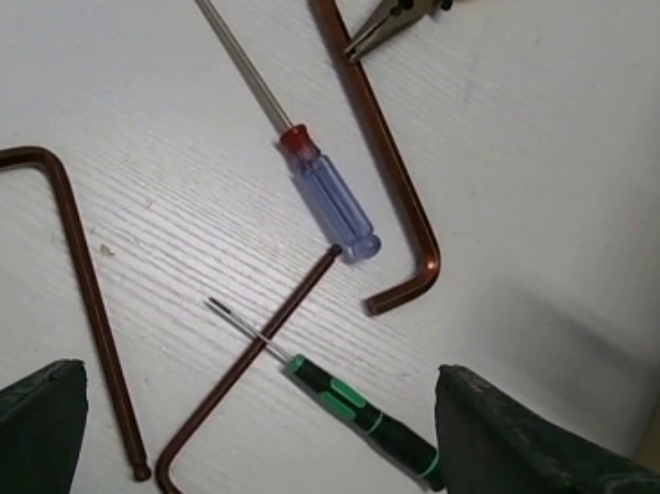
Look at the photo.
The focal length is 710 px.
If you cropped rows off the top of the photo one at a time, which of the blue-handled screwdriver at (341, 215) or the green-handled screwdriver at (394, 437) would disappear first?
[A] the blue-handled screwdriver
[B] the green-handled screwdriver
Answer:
A
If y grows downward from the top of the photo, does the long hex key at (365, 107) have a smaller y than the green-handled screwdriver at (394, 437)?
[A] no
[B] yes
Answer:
B
